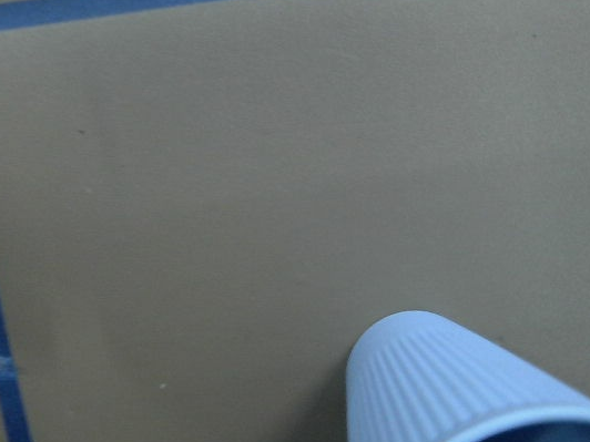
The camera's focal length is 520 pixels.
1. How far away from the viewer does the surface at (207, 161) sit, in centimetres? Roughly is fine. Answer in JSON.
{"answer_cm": 21}
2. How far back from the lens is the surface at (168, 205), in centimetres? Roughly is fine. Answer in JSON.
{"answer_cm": 21}
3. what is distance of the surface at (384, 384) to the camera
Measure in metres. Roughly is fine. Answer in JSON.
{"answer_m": 0.17}
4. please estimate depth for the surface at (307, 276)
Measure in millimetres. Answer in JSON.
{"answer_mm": 215}
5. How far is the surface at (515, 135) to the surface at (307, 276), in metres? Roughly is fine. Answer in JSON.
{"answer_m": 0.10}
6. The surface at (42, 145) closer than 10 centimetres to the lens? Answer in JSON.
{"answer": false}
